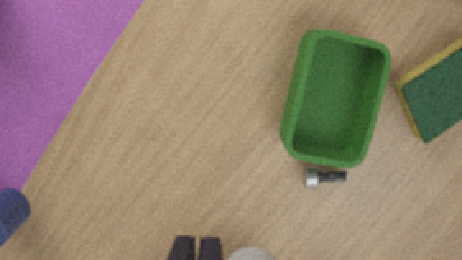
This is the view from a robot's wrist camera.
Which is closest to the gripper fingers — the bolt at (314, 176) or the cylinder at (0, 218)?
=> Pretty sure it's the bolt.
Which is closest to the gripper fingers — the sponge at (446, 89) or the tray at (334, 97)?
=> Pretty sure it's the tray.
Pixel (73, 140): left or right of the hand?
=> From what I can see, left.
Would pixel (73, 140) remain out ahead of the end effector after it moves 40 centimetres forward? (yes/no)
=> No.
